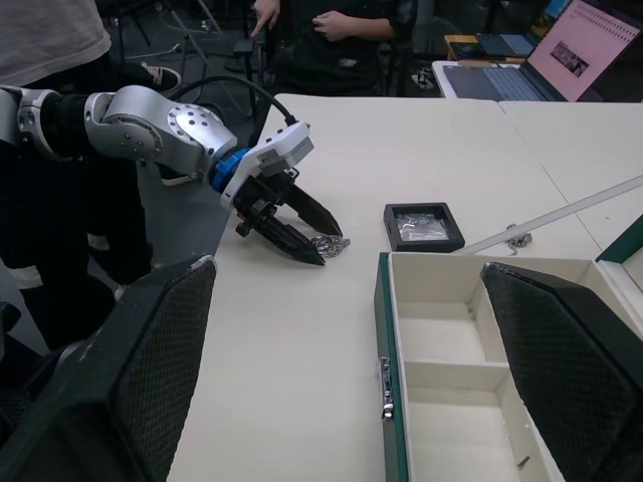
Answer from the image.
[request] What depth would a depth sensor at the camera report for the spot at (508, 65) (cm)? Format: JSON
[reply] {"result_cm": 122.1}
[request] Now determine: the spot at (471, 89) or the spot at (307, 412), which is farther from the camera? Format: JSON
[reply] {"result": "spot at (471, 89)"}
[request] Say which is more distant from the camera: the spot at (617, 16) or the spot at (579, 242). Format: JSON
[reply] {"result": "spot at (617, 16)"}
[request] Find the distance between the spot at (508, 65) and the spot at (617, 16). Answer in cm. Format: JSON
[reply] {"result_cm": 33.6}
[request] How far back from the lens is the spot at (258, 297) (cm)? Format: JSON
[reply] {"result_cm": 34.9}
[request] How much distance separates the camera from the spot at (40, 21) (cm)? Format: JSON
[reply] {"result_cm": 59.7}
[request] Distance between the spot at (579, 242) and the spot at (258, 297) please
Answer in cm. Format: JSON
[reply] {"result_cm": 32.0}
